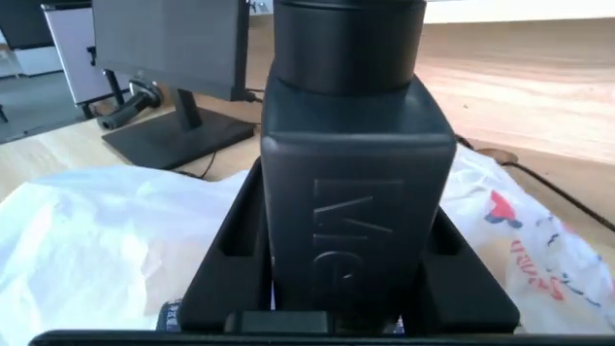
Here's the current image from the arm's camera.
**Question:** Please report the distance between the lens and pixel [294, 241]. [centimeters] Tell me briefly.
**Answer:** Along the camera's viewing axis, pixel [294, 241] is 6.8 cm out.

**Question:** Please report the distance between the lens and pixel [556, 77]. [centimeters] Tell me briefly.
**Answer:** Along the camera's viewing axis, pixel [556, 77] is 34.7 cm out.

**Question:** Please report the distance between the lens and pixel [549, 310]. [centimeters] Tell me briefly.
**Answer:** Along the camera's viewing axis, pixel [549, 310] is 16.9 cm out.

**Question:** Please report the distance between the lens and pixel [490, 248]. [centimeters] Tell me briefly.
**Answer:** Along the camera's viewing axis, pixel [490, 248] is 21.8 cm out.

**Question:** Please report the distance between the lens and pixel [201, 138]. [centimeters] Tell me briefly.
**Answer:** Along the camera's viewing axis, pixel [201, 138] is 50.0 cm out.

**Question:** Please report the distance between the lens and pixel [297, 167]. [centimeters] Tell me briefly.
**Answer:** Along the camera's viewing axis, pixel [297, 167] is 5.7 cm out.

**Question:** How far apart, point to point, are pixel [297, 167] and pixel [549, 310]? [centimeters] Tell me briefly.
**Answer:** The 3D distance between pixel [297, 167] and pixel [549, 310] comes to 18.8 cm.

